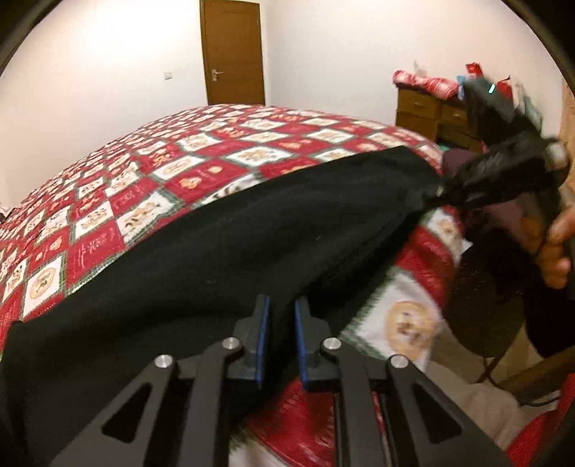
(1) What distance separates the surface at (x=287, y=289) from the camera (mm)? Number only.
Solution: 133
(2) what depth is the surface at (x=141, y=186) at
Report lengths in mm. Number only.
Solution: 299
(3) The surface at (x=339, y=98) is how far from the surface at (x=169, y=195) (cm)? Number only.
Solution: 229.8
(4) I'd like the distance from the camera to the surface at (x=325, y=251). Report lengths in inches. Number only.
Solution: 6.3
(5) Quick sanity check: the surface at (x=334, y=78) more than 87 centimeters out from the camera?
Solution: Yes.
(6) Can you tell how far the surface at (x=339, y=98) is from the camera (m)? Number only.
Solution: 1.861
